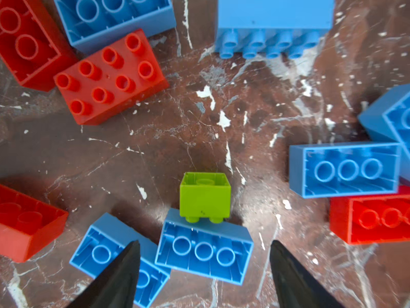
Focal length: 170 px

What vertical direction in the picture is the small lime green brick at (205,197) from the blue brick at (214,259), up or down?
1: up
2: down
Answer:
1
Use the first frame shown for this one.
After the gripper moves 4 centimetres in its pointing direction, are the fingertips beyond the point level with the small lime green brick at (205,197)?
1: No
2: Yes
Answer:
2
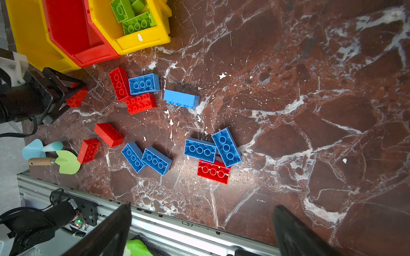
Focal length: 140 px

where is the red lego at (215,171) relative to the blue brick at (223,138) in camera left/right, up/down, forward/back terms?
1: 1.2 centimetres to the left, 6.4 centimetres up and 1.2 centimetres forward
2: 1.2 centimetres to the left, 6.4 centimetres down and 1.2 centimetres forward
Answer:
2
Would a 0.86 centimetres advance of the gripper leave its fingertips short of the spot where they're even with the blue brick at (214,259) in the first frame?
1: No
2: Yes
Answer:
2
